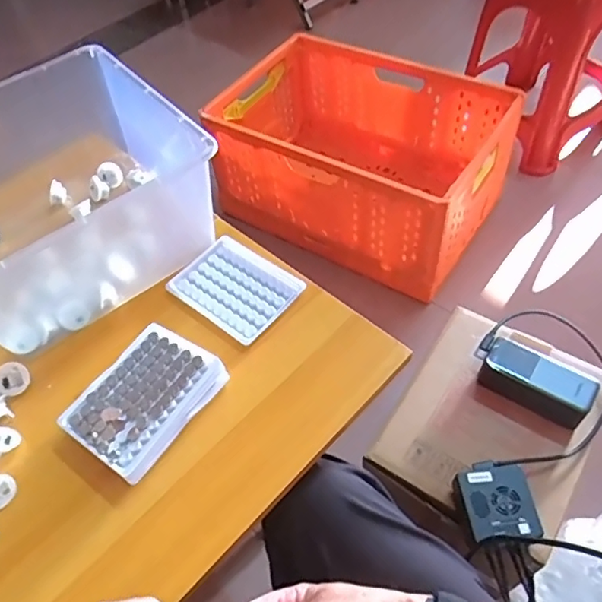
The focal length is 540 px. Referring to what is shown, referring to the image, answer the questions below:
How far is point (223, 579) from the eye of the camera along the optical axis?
0.896m

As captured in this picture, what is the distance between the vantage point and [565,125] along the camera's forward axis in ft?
4.043

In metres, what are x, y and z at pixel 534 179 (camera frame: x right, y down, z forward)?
(0.544, -0.282, 1.249)

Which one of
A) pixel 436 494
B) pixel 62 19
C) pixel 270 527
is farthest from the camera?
pixel 62 19

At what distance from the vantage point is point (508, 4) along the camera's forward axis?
1.172 meters

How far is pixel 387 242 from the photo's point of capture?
1065 millimetres

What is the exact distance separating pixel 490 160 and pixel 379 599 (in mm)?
838

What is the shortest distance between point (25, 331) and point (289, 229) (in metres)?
0.734

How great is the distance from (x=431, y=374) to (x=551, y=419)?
15.3 centimetres

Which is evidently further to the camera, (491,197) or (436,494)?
(491,197)

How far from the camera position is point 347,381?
0.553 m

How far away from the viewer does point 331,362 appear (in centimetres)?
55.5

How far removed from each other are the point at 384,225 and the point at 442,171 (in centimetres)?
33.2

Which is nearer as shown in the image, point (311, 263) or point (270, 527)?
point (270, 527)

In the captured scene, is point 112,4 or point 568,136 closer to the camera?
point 568,136

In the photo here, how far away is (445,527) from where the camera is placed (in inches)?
24.16

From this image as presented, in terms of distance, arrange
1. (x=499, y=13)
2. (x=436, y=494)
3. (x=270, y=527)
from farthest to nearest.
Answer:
(x=499, y=13)
(x=436, y=494)
(x=270, y=527)

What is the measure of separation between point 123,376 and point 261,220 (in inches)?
30.70

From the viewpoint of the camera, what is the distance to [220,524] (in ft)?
1.631

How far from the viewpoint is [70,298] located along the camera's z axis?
1.938 ft

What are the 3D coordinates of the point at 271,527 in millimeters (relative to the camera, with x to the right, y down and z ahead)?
(-28, 214, 505)

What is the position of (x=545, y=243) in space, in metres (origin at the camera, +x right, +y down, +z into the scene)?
(0.544, -0.128, 1.194)

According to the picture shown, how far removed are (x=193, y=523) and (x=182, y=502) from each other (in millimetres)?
22
